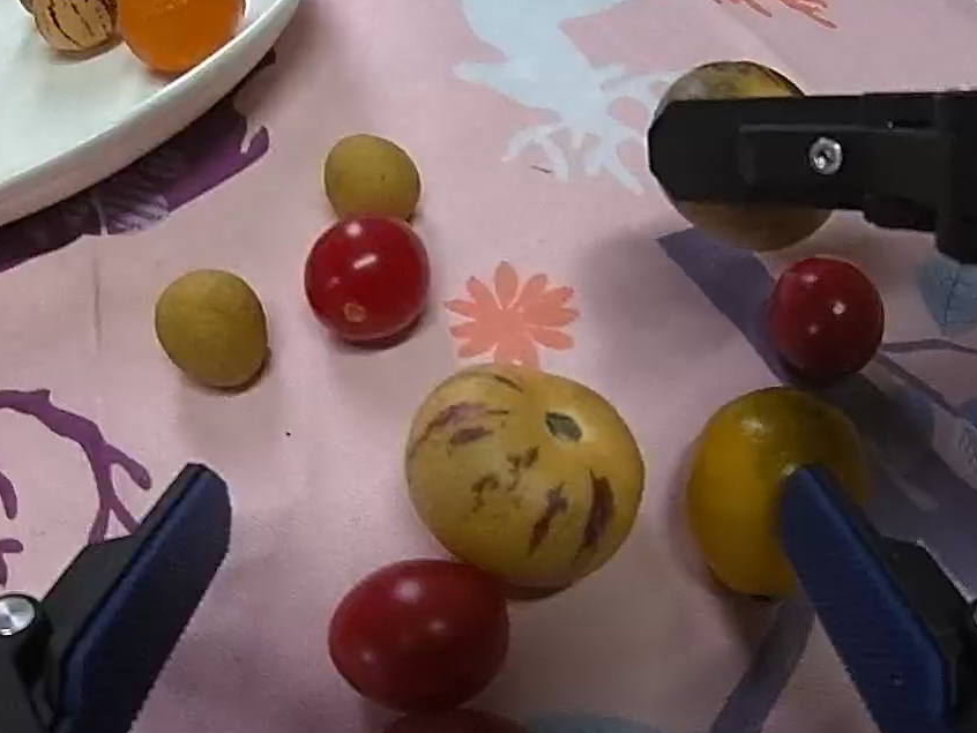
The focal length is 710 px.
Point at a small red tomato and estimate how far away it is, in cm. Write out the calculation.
Pixel: (370, 269)
Opposite edges: (367, 216), (367, 343)
Apparent size = 343 - 216 = 127 px
Real size ≈ 3.0 cm
Distance from the camera = focal length * real size / apparent size = 710 * 3.0 / 127 = 16.8 cm
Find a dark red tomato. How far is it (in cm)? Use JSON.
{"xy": [420, 634], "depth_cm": 10.6}
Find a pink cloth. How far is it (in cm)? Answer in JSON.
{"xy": [511, 35], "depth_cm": 26.4}
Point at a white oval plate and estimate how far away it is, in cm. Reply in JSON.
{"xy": [36, 122], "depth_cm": 21.7}
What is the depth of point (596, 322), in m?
0.179
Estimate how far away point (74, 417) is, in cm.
14.9
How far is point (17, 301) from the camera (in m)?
0.170
